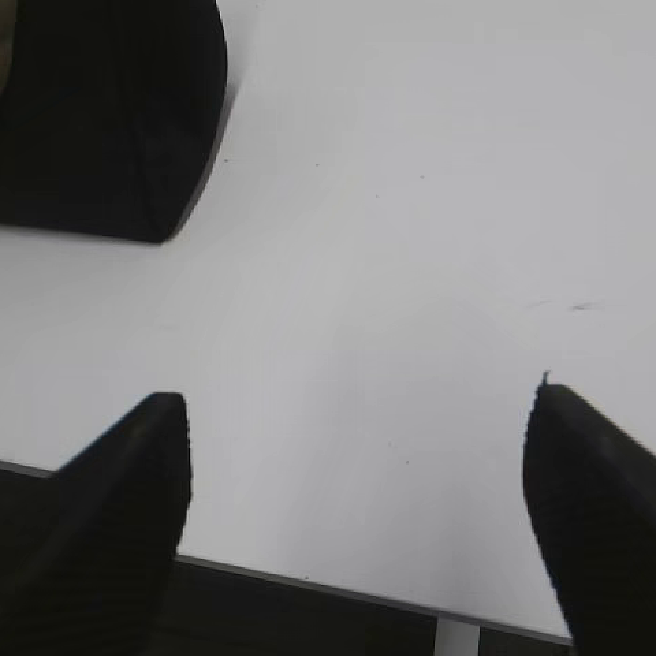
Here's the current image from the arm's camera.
what in-plane offset gets the end effector aligned with the bag seen at (x=78, y=108) in the wrist cam view
Use inches. Digits only. Count right and down as positive.
(-5.6, -0.8)
How far past the fingertips, in the pointing direction, is the bag seen at (x=78, y=108)? Use inches. Digits only.
10.4
